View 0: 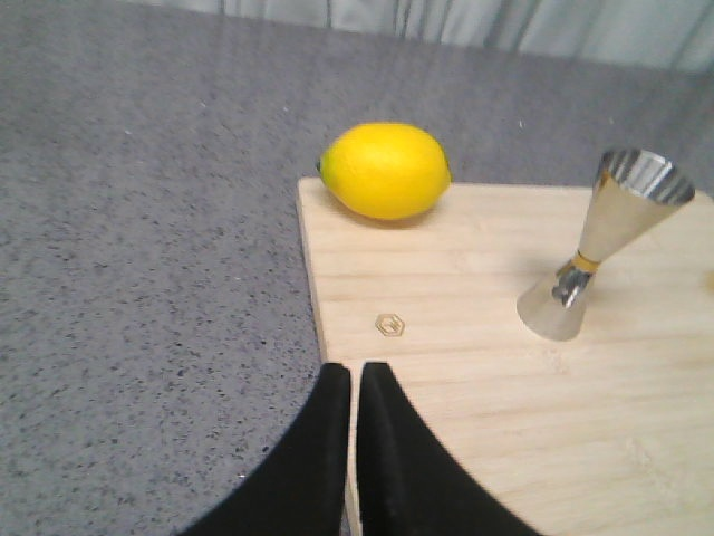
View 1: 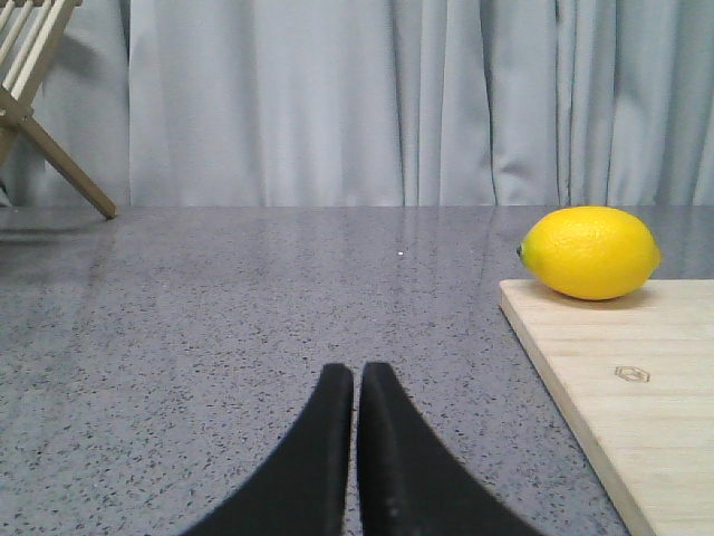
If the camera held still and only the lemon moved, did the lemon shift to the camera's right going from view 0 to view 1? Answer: yes
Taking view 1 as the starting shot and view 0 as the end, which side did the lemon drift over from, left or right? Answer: right
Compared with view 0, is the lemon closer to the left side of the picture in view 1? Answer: no
